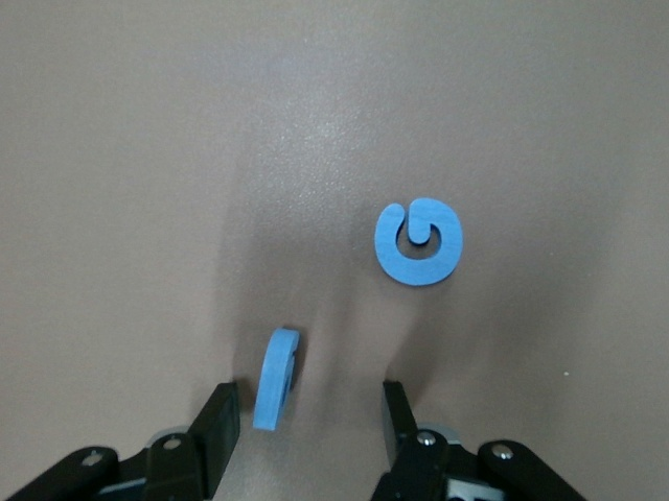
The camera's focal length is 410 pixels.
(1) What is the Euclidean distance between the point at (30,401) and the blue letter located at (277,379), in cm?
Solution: ~11.1 centimetres
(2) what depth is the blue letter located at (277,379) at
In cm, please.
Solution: ~13.5 centimetres
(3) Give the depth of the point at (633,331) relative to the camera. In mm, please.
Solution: ~147 millimetres
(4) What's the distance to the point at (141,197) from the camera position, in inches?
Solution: ~6.2 inches
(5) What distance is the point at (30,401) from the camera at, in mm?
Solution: ~164 millimetres
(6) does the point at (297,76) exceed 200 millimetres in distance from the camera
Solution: No
